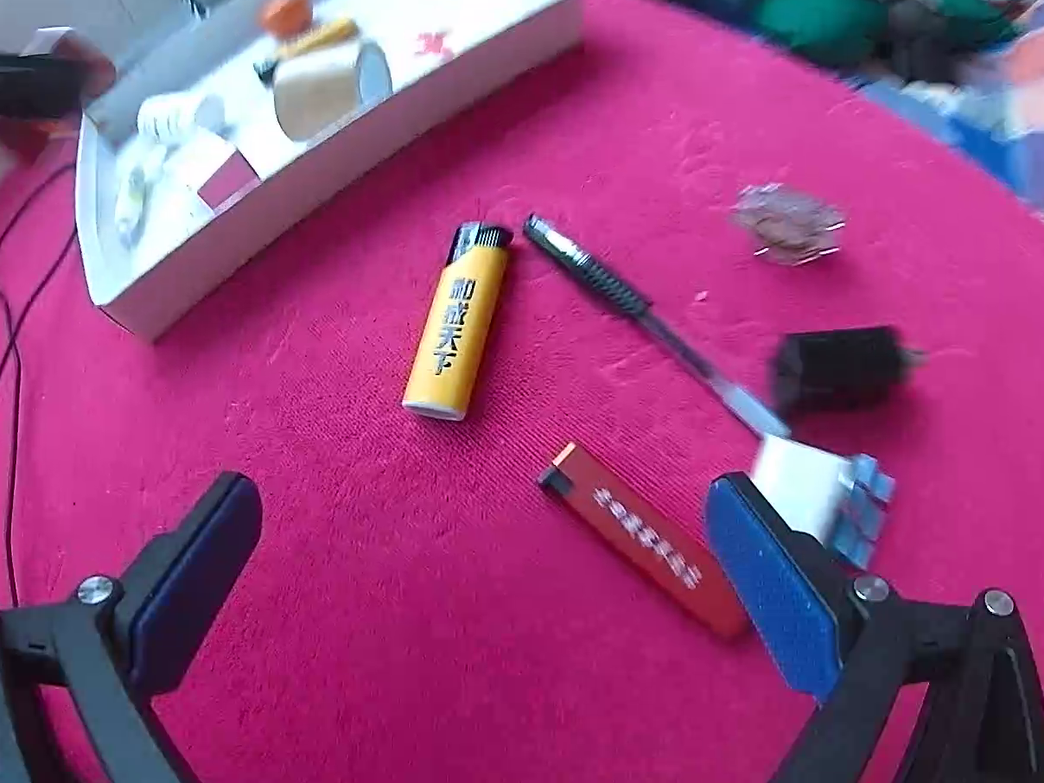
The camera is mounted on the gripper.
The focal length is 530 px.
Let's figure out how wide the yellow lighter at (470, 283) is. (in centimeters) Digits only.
2.3

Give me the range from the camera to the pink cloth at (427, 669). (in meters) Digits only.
0.148

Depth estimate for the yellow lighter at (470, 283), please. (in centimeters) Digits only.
20.2

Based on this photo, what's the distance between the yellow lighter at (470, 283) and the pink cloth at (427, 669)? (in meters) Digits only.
0.141

